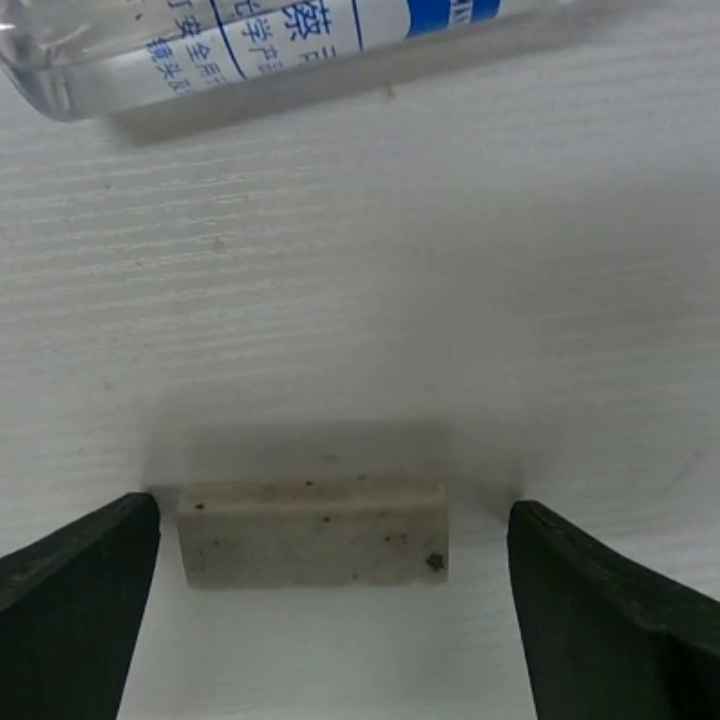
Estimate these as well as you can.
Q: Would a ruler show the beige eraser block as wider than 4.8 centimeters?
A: No
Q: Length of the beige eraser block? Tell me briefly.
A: That's around 5.3 centimeters.
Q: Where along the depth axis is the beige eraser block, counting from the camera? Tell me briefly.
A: 14.2 centimeters from the camera.
